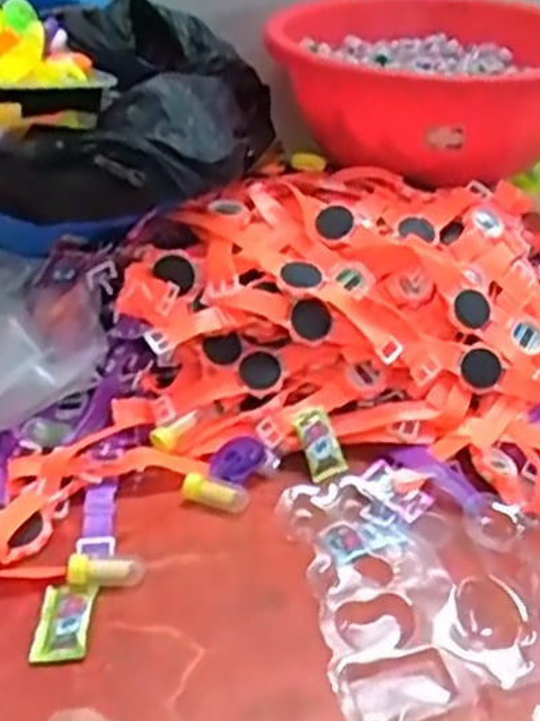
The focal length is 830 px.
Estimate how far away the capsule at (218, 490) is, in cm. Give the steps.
Edges: (182, 484), (246, 504)
Actual size ≈ 4.8 cm
Size in the image = √((246 − 182)² + (504 − 484)²) = 67 px
Distance from the camera = focal length × actual size ÷ size in the image = 830 × 4.8 ÷ 67 = 59.5 cm
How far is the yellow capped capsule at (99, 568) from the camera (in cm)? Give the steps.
Edges: (66, 567), (142, 576)
Actual size ≈ 4.8 cm
Size in the image = √((142 − 66)² + (576 − 567)²) = 77 px
Distance from the camera = focal length × actual size ÷ size in the image = 830 × 4.8 ÷ 77 = 51.7 cm
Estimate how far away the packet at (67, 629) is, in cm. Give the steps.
Edges: (68, 585), (53, 664)
Actual size ≈ 4.8 cm
Size in the image = √((68 − 53)² + (664 − 585)²) = 80 px
Distance from the camera = focal length × actual size ÷ size in the image = 830 × 4.8 ÷ 80 = 49.8 cm
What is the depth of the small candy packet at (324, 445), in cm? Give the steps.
Edges: (307, 407), (331, 480)
Actual size ≈ 5.7 cm
Size in the image = √((331 − 307)² + (480 − 407)²) = 77 px
Distance from the camera = focal length × actual size ÷ size in the image = 830 × 5.7 ÷ 77 = 61.4 cm
